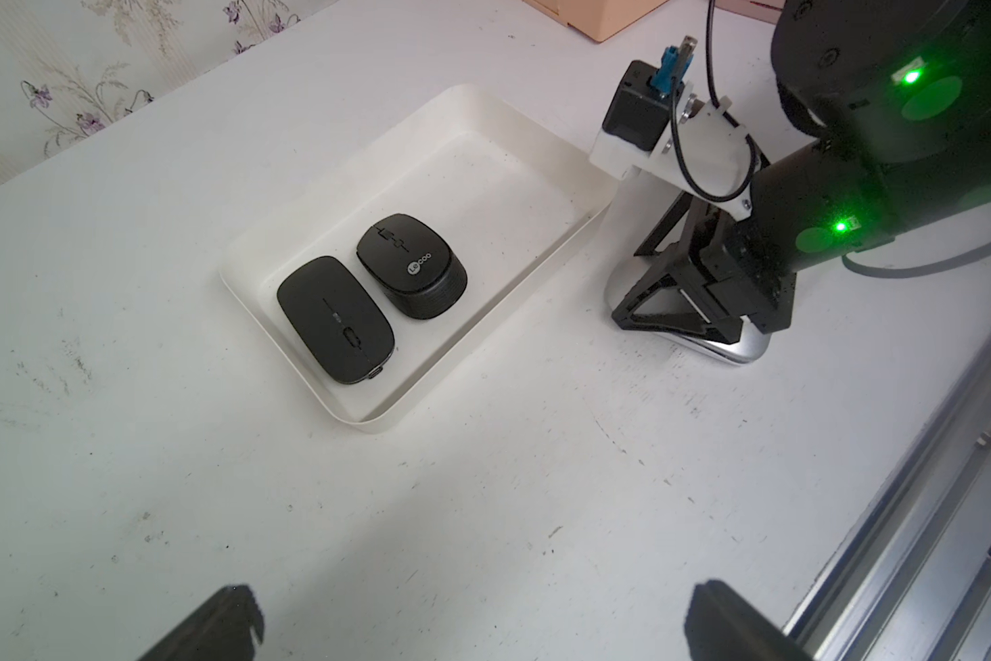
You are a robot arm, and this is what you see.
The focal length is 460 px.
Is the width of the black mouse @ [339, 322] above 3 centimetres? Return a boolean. true
